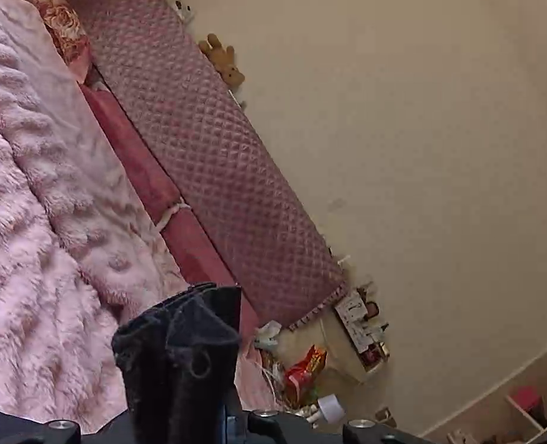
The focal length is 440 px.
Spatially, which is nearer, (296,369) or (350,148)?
(296,369)

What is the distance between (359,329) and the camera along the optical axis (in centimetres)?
213.4

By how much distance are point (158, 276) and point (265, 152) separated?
135.6 cm

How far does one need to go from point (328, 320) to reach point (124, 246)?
4.840 ft

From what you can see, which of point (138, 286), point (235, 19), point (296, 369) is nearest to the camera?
point (138, 286)

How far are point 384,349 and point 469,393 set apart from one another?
71.8 centimetres

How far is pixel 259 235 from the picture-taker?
1.999 meters

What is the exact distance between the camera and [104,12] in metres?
1.906

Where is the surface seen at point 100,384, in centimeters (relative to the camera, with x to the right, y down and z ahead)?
(-21.0, 19.6, 49.0)

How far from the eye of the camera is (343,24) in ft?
7.432

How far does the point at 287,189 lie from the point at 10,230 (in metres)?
1.650

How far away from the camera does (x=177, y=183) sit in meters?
1.925

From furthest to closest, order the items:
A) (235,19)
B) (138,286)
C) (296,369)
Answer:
(235,19)
(296,369)
(138,286)

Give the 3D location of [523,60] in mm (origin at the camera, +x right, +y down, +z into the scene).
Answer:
(1516, -1014, 2260)

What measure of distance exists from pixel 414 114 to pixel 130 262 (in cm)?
196.1

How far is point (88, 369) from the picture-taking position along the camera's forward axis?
480mm

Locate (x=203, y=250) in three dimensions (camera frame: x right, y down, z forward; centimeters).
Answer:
(-27.8, 11.3, 176.1)

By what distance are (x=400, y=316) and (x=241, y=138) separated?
4.128 ft

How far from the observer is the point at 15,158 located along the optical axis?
649 mm

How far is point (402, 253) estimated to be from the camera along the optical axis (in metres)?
2.331

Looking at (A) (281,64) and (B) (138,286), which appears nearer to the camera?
(B) (138,286)

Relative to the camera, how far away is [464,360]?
2369 millimetres

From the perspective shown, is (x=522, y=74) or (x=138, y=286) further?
(x=522, y=74)
